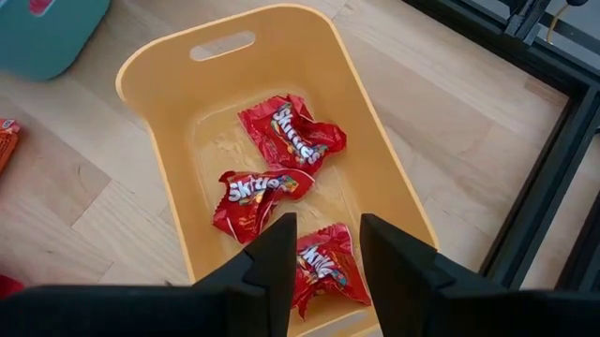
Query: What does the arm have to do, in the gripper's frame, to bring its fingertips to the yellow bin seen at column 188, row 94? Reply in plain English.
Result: Relative to the jaws and in their own frame, the yellow bin seen at column 188, row 94 is 0.099m to the left, 0.030m up and 0.144m forward.
